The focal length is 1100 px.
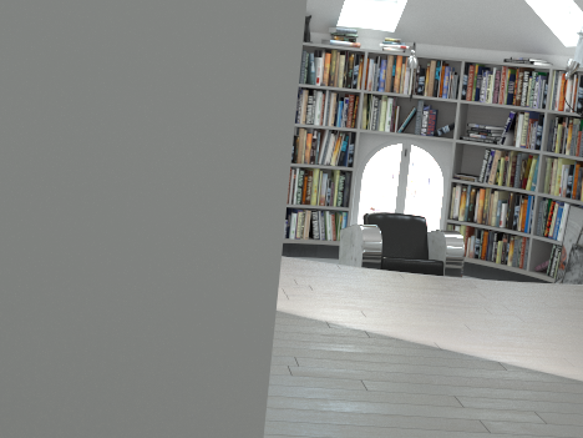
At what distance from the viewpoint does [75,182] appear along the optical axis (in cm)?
232

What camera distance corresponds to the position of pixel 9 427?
238 cm

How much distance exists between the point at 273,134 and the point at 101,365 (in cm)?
61

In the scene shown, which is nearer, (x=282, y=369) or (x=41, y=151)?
(x=41, y=151)

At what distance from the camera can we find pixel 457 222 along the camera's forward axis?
416 inches

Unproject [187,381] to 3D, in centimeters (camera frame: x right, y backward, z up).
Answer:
(-22, -241, -35)

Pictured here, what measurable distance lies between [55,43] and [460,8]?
27.3 ft

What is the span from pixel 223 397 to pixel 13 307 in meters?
0.49

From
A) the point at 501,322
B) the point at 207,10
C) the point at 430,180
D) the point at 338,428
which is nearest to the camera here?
the point at 207,10

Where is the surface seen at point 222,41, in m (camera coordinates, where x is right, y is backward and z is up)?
(-0.15, -2.32, 0.37)

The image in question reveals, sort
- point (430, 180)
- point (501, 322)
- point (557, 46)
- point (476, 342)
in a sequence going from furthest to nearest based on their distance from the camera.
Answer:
point (430, 180), point (557, 46), point (501, 322), point (476, 342)

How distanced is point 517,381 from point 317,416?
1.04 m

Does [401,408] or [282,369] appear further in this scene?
[282,369]

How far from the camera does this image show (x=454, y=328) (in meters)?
5.10

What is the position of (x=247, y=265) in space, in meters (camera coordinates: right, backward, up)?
(-0.10, -2.39, -0.10)

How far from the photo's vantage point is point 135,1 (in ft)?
7.49

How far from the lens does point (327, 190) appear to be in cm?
1069

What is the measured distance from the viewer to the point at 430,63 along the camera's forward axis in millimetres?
10560

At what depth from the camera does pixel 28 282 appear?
92.3 inches

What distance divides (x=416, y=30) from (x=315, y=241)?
2.27m

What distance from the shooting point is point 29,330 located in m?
2.36

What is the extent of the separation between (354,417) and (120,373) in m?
1.42

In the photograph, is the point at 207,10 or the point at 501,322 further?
the point at 501,322
